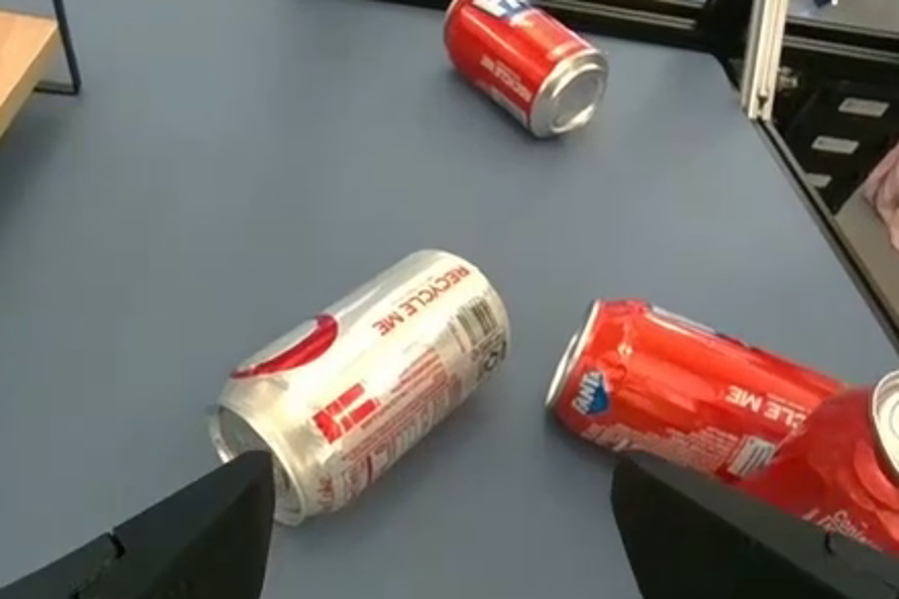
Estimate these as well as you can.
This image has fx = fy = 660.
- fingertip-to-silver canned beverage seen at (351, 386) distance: 12.1 centimeters
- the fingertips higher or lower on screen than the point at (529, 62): Lower
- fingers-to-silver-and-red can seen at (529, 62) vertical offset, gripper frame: Up: 9.6 centimeters
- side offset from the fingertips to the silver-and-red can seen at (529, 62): Right: 8.4 centimeters
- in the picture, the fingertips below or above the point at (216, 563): Above
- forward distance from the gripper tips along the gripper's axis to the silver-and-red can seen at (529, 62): 37.9 centimeters
